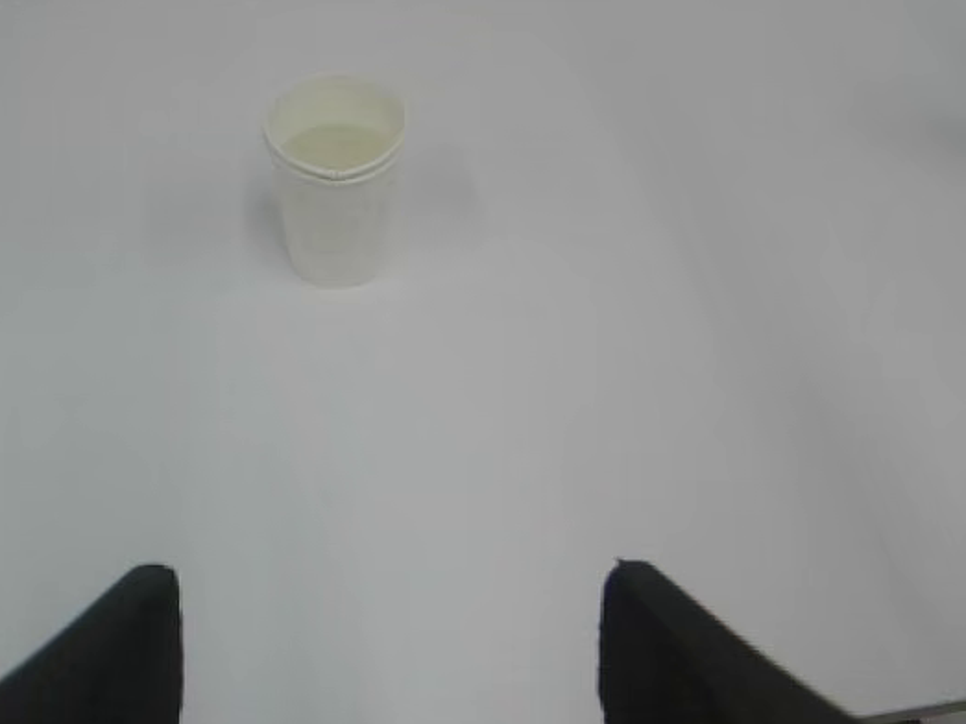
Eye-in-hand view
Ignoring sideways offset, the paper cup at (335, 178) is ahead of the fingertips along the gripper's axis by 31 centimetres.
The up/down offset of the paper cup at (335, 178) from the tool axis, in the gripper frame, is 2 centimetres up.
Measured against the claw, the paper cup at (335, 178) lies left.
